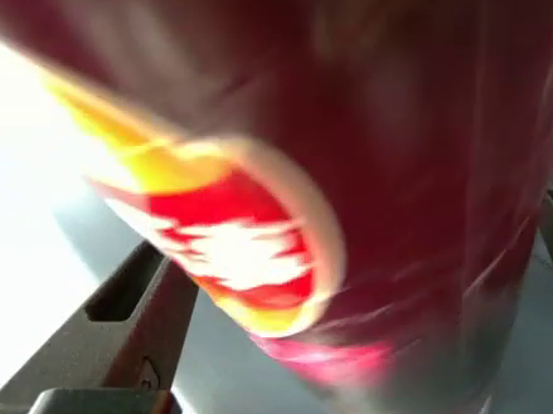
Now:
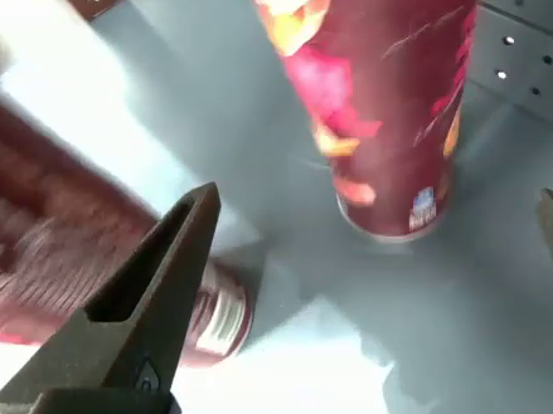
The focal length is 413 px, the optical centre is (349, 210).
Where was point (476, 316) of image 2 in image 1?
out of view
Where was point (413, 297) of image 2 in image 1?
out of view
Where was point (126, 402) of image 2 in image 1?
on the gripper
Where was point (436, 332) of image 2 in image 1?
out of view
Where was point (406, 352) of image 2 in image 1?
out of view
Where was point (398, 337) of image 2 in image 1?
out of view
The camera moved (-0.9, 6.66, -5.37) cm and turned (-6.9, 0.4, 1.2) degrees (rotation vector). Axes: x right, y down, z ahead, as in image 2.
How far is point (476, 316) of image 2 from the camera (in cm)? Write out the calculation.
Same point in image 1: out of view, so can't triangulate
Depth by eye ≈ 22.5 cm
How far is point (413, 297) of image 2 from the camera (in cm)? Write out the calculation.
Same point in image 1: out of view, so can't triangulate
Depth by eye ≈ 23.2 cm
